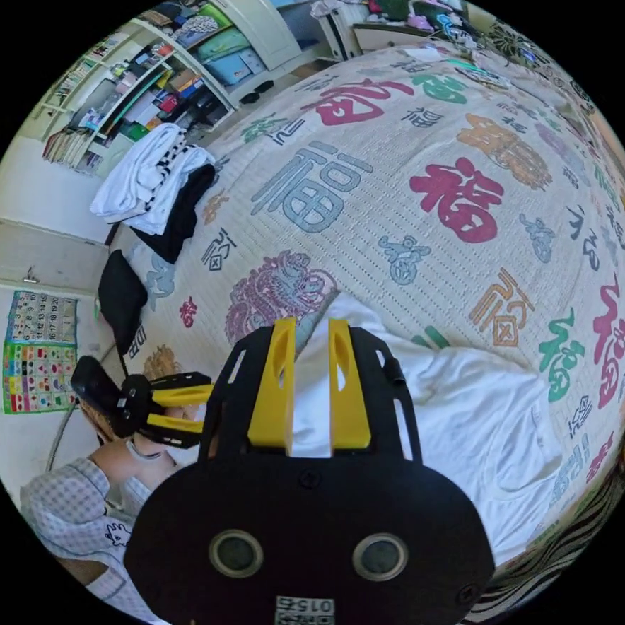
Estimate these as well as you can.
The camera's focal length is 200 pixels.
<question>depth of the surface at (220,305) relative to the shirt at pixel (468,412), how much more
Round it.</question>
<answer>~5 inches</answer>
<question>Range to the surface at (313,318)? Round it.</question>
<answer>~9 inches</answer>
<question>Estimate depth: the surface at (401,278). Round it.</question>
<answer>~8 inches</answer>
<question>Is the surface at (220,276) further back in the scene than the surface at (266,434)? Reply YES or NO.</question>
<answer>YES</answer>
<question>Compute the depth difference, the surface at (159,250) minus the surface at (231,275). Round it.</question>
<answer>~2 inches</answer>
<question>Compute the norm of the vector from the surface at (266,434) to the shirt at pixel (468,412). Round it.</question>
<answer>~8 inches</answer>
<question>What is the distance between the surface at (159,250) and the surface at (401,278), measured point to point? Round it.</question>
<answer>~18 inches</answer>
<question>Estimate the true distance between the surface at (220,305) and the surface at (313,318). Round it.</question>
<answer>~6 inches</answer>
